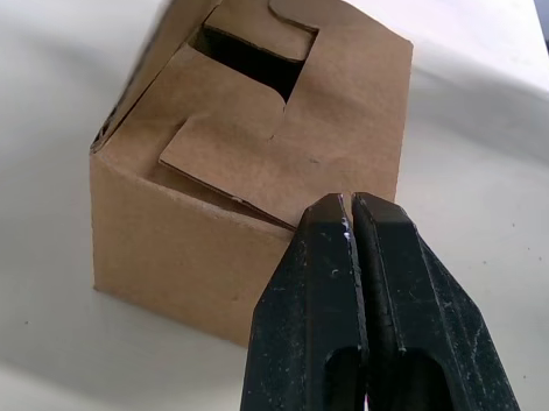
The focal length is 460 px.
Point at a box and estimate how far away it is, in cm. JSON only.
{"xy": [261, 105], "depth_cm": 11.7}
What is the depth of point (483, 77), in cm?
34.1
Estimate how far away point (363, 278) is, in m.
0.071
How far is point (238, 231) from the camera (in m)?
0.096
